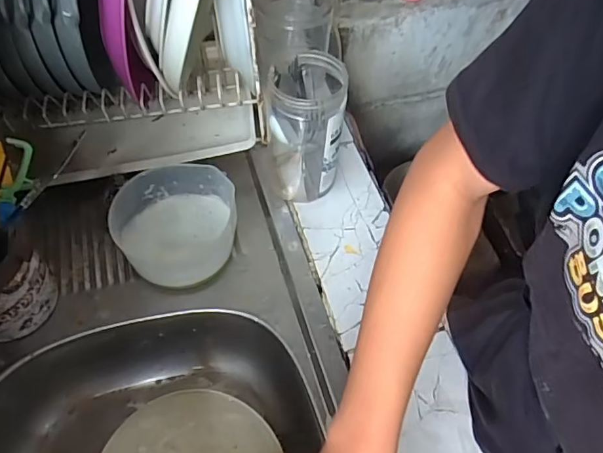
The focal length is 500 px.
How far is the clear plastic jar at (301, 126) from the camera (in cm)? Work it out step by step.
Endpoints: (306, 51), (306, 202)
Physical size ~ 18.7 cm
Size in the image = 202 - 51 = 151 px
Depth = focal length * physical size / size in the image = 500 * 18.7 / 151 = 61.9 cm
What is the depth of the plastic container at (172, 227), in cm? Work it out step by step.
Endpoints: (107, 226), (236, 226)
Physical size ~ 15.9 cm
Size in the image = 236 - 107 = 129 px
Depth = focal length * physical size / size in the image = 500 * 15.9 / 129 = 61.6 cm
